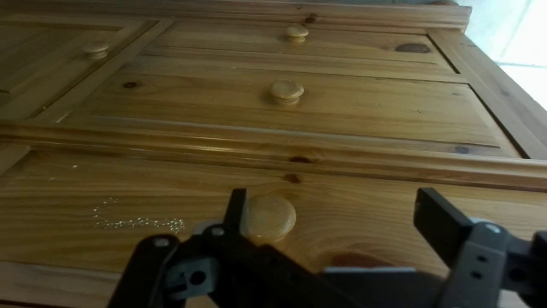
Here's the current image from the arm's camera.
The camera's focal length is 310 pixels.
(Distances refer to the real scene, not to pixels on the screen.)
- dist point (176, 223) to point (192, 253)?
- ~0.156m.
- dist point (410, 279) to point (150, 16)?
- ~0.770m.
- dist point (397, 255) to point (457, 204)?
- ~0.088m.
